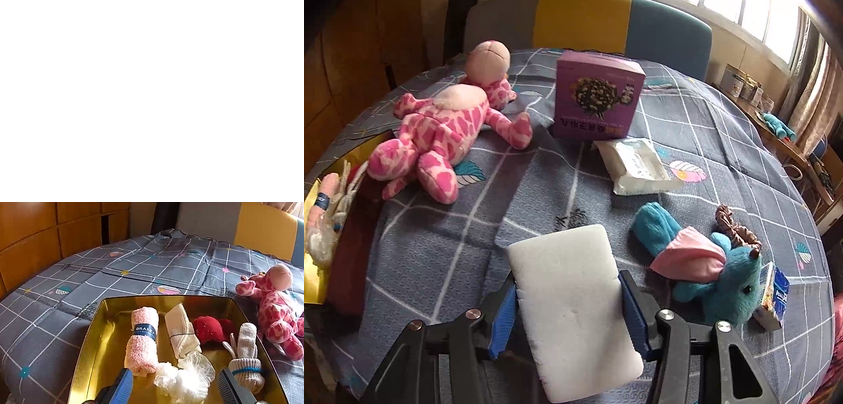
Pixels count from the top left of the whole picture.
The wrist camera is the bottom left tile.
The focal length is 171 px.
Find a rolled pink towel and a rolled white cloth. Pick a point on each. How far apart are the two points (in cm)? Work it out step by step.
Rolled pink towel: pixel (143, 343), depth ~ 25.0 cm
Rolled white cloth: pixel (180, 330), depth ~ 30.0 cm
Offset in the image plane ~ 6.0 cm
Depth offset = 30.0 - 25.0 = 5.0 cm
Straight-line distance = sqrt(offset in the image plane**2 + depth offset**2) = sqrt(6.0**2 + 5.0**2) = 7.8 cm
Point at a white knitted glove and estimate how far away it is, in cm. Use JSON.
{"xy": [247, 355], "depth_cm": 24.1}
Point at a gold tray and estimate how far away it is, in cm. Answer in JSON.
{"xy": [93, 343], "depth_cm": 26.8}
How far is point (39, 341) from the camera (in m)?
0.278
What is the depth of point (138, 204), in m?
1.133
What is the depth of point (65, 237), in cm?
70.3
